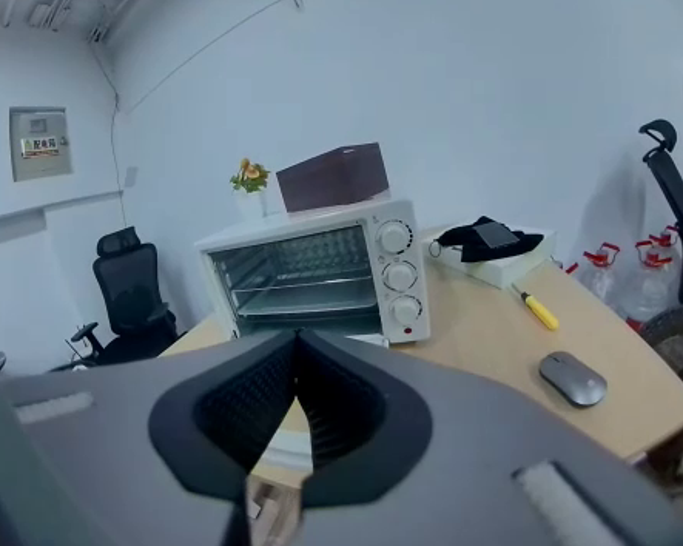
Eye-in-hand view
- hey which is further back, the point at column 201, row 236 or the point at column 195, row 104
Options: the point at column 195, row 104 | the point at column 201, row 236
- the point at column 201, row 236
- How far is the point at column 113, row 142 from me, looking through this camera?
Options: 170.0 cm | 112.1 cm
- 112.1 cm
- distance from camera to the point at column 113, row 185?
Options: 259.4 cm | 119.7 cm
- 119.7 cm
